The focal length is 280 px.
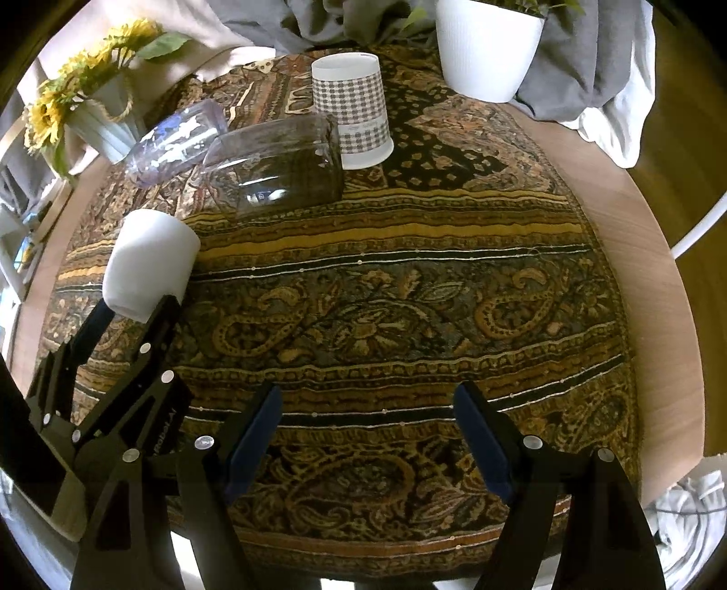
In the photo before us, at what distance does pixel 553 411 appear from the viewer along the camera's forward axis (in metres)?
0.14

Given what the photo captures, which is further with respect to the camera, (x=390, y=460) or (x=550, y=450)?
(x=390, y=460)

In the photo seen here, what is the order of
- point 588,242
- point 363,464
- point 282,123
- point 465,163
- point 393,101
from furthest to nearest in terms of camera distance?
point 393,101, point 465,163, point 588,242, point 282,123, point 363,464

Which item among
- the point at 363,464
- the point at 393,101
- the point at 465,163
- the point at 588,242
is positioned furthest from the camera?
the point at 393,101

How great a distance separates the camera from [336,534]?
0.391 feet

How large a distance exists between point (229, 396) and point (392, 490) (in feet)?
0.36

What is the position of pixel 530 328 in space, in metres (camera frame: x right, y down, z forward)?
(0.104, 0.011, 0.157)

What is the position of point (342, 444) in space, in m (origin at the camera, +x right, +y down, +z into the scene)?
(-0.013, 0.073, 0.140)

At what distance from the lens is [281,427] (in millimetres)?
145

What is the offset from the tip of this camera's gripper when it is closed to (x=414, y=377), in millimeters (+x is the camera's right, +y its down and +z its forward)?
(25, 1, 23)

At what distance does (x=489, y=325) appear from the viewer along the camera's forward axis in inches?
6.34

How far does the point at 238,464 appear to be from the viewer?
0.06 meters

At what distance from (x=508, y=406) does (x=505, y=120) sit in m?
0.32

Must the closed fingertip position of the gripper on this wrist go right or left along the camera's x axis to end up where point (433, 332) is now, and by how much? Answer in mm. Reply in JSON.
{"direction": "right", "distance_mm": 38}

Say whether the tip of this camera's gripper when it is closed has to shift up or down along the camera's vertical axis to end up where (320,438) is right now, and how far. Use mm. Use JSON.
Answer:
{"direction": "down", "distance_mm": 34}

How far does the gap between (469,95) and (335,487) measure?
1.442ft

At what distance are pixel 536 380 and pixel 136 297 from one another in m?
0.25

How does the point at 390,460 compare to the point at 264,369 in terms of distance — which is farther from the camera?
the point at 264,369

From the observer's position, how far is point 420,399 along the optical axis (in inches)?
5.80

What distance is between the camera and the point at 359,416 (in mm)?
146

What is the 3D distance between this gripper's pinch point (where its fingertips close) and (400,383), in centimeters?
2.9

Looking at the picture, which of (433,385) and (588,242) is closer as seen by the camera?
(433,385)

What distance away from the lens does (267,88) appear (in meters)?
0.32

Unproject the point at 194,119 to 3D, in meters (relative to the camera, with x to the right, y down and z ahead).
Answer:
(-0.173, -0.193, 0.191)

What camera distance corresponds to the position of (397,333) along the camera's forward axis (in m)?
0.16

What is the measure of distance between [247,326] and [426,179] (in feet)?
0.59
